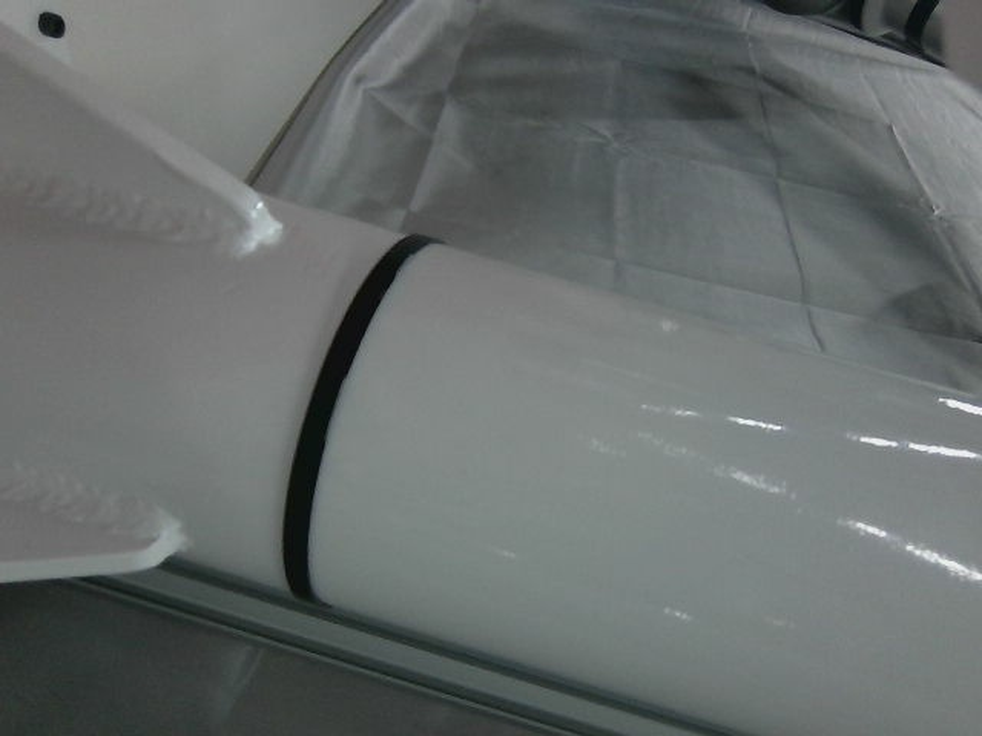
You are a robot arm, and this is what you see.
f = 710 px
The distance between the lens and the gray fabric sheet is 76.4 cm.
